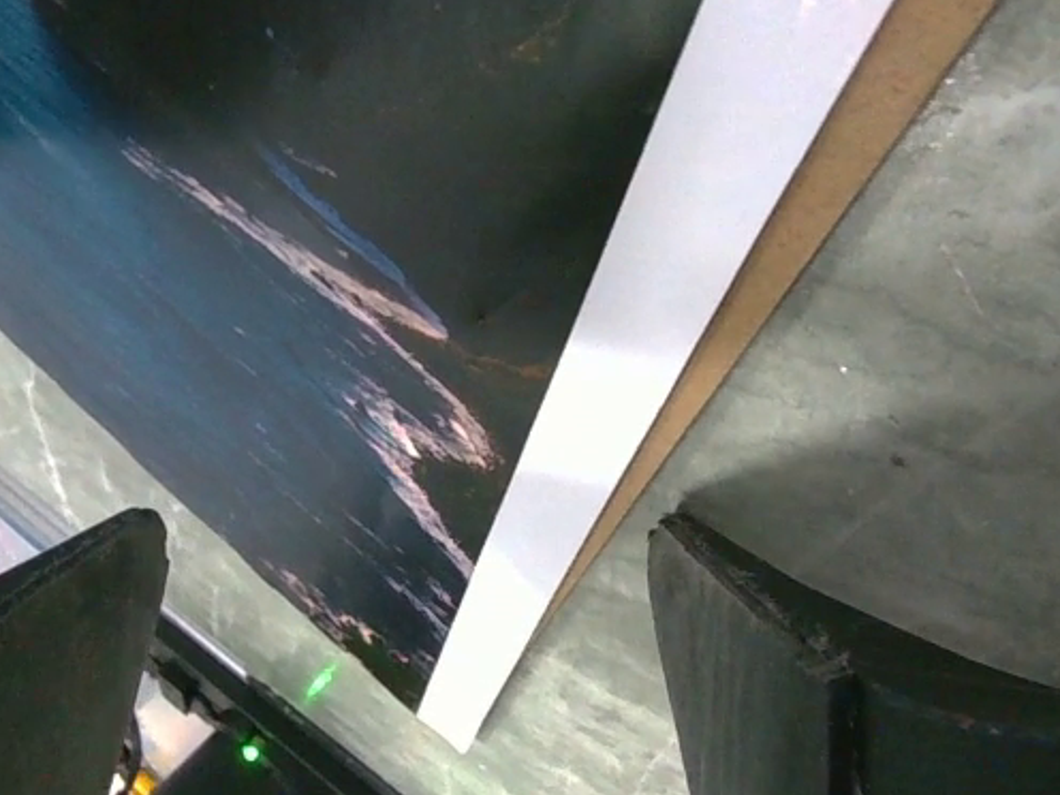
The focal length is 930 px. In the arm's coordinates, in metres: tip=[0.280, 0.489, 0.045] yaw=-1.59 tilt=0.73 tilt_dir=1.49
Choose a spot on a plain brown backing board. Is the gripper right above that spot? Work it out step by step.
Plain brown backing board: pixel (864, 135)
Where the gripper would land: (502, 443)
Offset right in the image ≈ 0.039 m
Offset up in the image ≈ 0.073 m
Image right, in the arm's axes = (cos(yaw), sin(yaw)) = (cos(-1.59), sin(-1.59)) = (-0.019, -1.000)
Image up, in the arm's axes = (-sin(yaw), cos(yaw)) = (1.000, -0.019)
Move = offset right · image right + offset up · image up = 0.039 · (-0.019, -1.000) + 0.073 · (1.000, -0.019) = (0.072, -0.040) m
New position = tip + move = (0.280, 0.489) + (0.072, -0.040) = (0.352, 0.449) m
Distance to move = √(0.072² + (-0.040)²) = 0.082 m
Lined up (within 0.02 m)? 0.082 ≥ 0.02, so no
